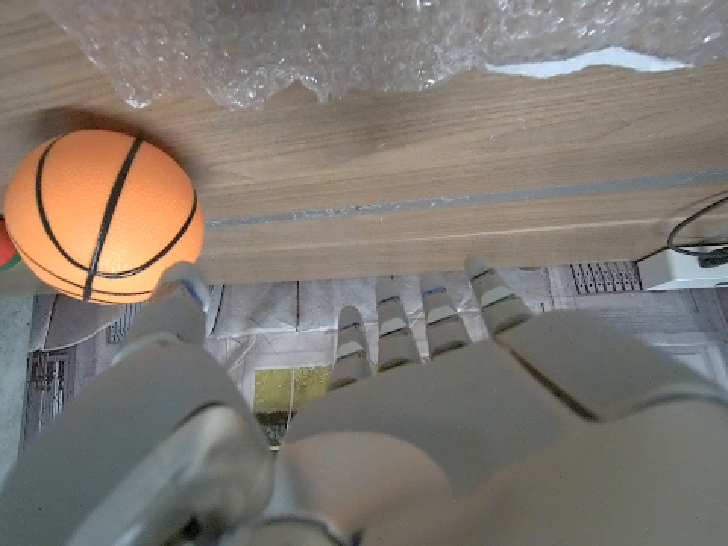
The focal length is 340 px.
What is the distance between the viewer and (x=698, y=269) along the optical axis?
489mm

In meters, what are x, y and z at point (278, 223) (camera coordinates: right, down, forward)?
(-0.102, -0.053, 0.395)

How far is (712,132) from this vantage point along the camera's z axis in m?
0.269

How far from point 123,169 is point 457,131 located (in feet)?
0.751

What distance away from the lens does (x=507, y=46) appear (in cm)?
17.6

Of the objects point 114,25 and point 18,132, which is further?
point 18,132

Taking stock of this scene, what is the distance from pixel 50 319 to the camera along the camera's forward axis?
0.741 meters

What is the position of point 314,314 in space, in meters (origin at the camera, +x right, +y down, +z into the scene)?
(-0.094, 0.072, 0.624)

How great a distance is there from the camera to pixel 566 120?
0.812 ft

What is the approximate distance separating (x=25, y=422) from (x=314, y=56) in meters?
0.960

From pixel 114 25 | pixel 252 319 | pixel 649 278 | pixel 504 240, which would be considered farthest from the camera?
pixel 252 319

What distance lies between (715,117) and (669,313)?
378 mm

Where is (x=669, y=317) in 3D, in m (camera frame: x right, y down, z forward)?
(0.452, 0.062, 0.524)

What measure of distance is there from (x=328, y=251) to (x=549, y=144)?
0.299 metres

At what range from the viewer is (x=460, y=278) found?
1.939 feet

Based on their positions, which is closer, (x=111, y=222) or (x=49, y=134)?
(x=111, y=222)

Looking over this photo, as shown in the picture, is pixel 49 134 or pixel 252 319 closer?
pixel 49 134

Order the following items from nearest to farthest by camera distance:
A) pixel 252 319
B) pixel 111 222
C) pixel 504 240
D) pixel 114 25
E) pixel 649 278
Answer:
1. pixel 114 25
2. pixel 111 222
3. pixel 504 240
4. pixel 649 278
5. pixel 252 319

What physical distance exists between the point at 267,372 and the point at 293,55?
525 mm

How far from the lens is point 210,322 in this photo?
671 millimetres

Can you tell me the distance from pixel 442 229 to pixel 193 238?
0.283 meters

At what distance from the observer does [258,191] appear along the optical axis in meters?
0.326

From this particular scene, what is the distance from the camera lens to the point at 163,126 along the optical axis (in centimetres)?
23.7
